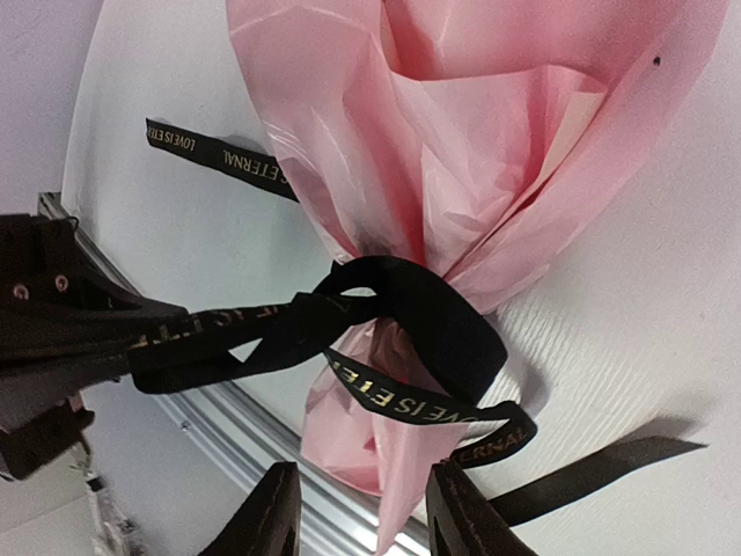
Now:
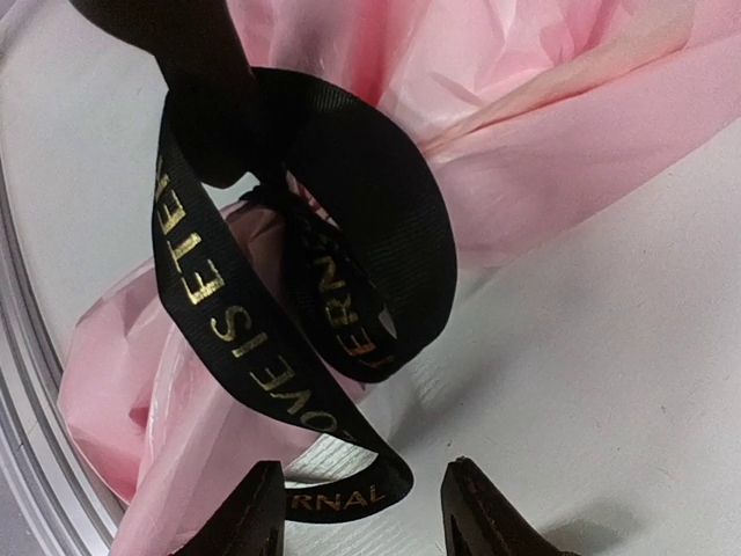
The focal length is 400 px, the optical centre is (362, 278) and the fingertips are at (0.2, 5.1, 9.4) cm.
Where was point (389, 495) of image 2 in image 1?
[529, 432]
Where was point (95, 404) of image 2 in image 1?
[339, 450]
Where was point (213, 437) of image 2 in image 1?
[417, 441]
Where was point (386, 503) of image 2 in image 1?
[528, 438]
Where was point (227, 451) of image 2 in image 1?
[427, 445]
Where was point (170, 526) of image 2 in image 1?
[408, 496]
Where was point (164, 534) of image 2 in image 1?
[405, 501]
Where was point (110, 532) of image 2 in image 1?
[367, 518]
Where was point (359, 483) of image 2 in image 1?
[510, 428]
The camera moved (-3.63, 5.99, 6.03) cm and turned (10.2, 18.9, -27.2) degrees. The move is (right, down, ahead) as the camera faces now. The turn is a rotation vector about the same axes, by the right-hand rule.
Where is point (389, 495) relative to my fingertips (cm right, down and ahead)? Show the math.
Match in image 1: (529, 432)
Lens distortion: too large to triangulate
Estimated depth ≈ 12.6 cm
Right of the camera ≈ 1.0 cm
Down from the camera ≈ 7.6 cm
Offset = (right, down, depth) − fingertips = (1.0, 7.6, 12.6) − (0.2, 5.1, 9.4) = (0.8, 2.5, 3.2) cm
Between the fingers? no
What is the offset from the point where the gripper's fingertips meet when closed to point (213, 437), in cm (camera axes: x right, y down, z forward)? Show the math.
Match in image 1: (417, 441)
Lens distortion: too large to triangulate
Estimated depth ≈ 9.1 cm
Right of the camera ≈ -3.8 cm
Down from the camera ≈ 4.0 cm
Offset = (right, down, depth) − fingertips = (-3.8, 4.0, 9.1) − (0.2, 5.1, 9.4) = (-4.0, -1.1, -0.3) cm
Between the fingers? maybe
